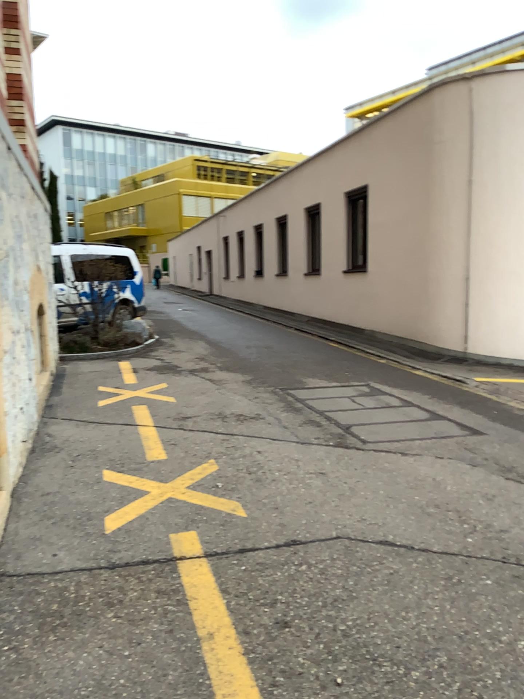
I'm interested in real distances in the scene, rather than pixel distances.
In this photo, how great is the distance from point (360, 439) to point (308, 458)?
708 mm

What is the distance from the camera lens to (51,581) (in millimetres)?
2609

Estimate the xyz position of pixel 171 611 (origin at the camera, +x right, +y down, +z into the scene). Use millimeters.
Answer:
(-373, 1132, 2418)

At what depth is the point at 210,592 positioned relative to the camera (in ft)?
8.39

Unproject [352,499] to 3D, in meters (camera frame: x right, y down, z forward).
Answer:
(0.57, 0.99, 3.62)

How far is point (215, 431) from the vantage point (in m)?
4.95

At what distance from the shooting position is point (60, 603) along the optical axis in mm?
2453

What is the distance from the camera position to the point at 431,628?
2332 millimetres

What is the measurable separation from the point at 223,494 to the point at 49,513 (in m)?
1.04

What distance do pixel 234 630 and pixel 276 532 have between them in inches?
34.6

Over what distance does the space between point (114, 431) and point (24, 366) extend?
107 cm

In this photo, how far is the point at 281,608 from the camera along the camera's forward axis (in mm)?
2453

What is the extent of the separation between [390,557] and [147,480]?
1.69 meters

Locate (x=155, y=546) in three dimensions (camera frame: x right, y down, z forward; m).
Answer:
(-0.54, 1.05, 2.95)

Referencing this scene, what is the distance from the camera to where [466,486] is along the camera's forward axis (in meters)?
3.87

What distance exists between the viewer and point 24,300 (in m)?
4.24

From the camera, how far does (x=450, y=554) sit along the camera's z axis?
9.63 feet
